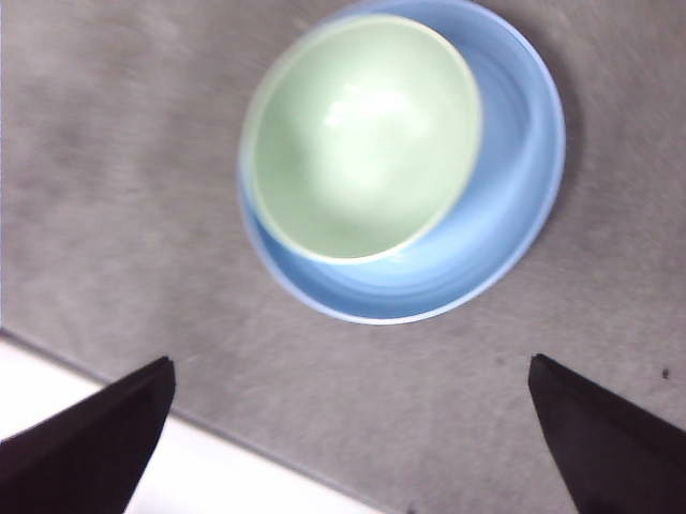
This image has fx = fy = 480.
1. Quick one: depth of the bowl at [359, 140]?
About 32.3 centimetres
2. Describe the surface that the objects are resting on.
A mottled grey-brown surface
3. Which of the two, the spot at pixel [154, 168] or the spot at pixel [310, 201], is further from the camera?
The spot at pixel [154, 168]
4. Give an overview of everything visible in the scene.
A pale green bowl sits tilted inside a larger blue bowl on a mottled grey-brown surface. The dark fingers of a gripper reach in from the lower left and lower right corners. A plain white area fills part of the bottom left, and the image is slightly blurry.
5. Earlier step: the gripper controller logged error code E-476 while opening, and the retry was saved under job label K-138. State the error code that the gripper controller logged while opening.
E-476
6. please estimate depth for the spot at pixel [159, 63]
About 40.1 centimetres
